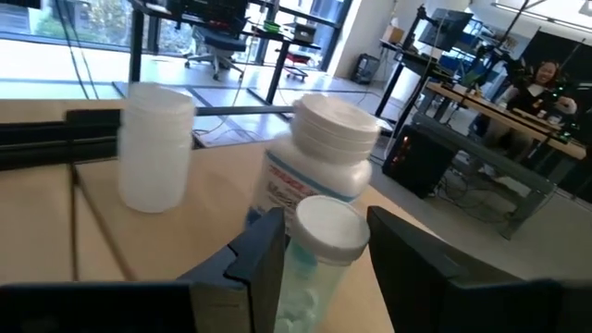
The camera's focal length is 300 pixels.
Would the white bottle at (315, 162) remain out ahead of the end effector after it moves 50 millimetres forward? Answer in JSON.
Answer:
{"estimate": false}
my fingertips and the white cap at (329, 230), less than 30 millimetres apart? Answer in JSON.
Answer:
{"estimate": true}
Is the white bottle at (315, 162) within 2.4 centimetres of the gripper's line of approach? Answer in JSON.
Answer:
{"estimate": true}
